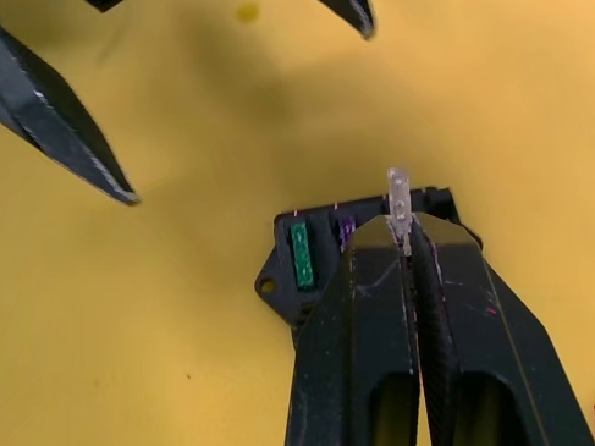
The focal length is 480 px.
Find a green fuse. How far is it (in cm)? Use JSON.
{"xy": [303, 266], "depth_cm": 16.5}
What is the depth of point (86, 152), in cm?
11.3
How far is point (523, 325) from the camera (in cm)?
6.6
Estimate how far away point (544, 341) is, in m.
0.065
